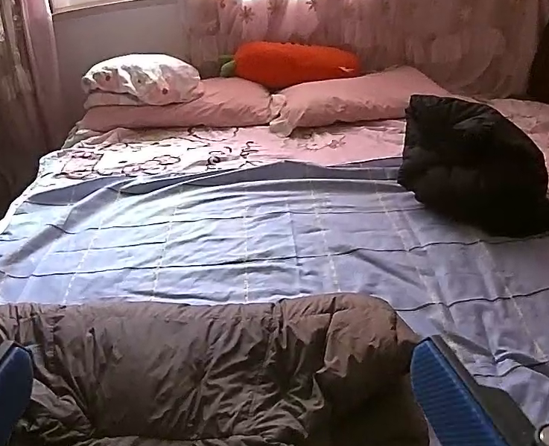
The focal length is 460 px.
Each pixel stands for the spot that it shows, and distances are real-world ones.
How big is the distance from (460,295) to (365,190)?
419 mm

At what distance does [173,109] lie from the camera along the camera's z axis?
1497 mm

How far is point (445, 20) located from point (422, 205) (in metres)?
1.15

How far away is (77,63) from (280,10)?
2.886 ft

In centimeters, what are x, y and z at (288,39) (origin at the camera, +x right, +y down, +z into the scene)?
(6.8, -73.5, 174.4)

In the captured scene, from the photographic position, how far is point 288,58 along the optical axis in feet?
5.50

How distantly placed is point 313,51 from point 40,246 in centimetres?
127.4

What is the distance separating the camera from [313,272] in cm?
80.8

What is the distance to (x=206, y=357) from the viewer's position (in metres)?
0.47

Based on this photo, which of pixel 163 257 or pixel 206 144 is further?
pixel 206 144

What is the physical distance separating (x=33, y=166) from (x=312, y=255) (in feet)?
4.87

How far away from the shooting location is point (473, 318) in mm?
682

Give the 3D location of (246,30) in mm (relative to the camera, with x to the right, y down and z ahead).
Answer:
(-101, -763, 1709)

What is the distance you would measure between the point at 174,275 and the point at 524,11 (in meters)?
1.88

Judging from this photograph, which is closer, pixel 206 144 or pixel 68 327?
pixel 68 327

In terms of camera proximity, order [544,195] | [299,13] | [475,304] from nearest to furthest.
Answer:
[475,304] < [544,195] < [299,13]

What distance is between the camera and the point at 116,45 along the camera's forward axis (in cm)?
172.7

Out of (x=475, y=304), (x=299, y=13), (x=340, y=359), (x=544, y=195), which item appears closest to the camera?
(x=340, y=359)

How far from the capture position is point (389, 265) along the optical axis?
2.672ft

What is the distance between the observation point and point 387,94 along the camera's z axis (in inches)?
61.51

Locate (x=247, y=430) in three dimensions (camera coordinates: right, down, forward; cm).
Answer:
(-2.2, 19.7, 40.4)

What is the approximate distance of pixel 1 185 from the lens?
1816 millimetres

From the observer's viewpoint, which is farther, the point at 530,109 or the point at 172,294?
the point at 530,109
